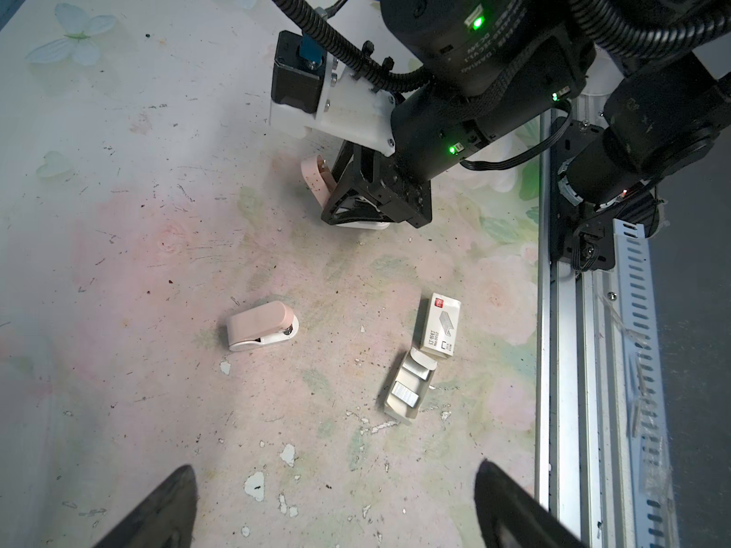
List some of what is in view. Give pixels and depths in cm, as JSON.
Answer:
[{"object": "white screwed bracket", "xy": [348, 111], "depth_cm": 20.1}, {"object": "ribbed black hose", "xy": [324, 38], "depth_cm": 16.5}]

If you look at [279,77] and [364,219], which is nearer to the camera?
[279,77]

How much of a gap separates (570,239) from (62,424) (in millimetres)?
539

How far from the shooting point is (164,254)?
0.983ft

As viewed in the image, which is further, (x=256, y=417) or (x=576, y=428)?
(x=576, y=428)

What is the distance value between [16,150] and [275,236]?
30.1 centimetres

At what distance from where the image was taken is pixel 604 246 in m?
0.386

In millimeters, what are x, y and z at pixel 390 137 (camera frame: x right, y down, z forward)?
(15, -83, 214)

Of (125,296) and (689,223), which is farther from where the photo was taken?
(689,223)

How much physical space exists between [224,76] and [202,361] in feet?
1.111

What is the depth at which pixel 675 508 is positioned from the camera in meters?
0.302

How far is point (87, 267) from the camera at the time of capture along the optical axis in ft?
0.921

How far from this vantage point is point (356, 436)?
272mm

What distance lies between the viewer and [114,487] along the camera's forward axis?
0.729 feet

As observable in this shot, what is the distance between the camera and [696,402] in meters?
0.346

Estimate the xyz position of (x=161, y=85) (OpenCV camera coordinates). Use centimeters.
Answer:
(-25.5, -21.8, 37.4)

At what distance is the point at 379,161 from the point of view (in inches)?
8.74

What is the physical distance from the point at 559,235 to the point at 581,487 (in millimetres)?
242
